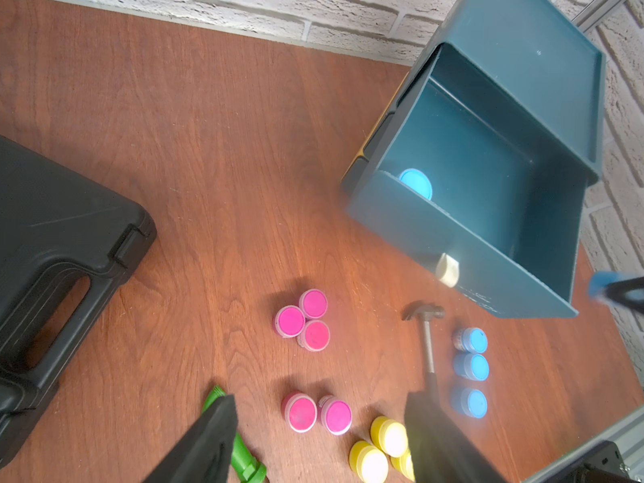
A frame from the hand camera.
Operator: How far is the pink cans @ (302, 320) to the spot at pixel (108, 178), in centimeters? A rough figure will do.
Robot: 28
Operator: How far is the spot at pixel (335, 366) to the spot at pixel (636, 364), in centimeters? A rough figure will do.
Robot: 67
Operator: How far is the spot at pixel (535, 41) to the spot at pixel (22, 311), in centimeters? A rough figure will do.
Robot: 53
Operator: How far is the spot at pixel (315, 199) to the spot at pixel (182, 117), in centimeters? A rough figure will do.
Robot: 21
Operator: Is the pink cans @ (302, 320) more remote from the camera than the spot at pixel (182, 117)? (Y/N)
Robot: N
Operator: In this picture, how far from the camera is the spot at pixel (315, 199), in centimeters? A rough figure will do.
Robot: 40
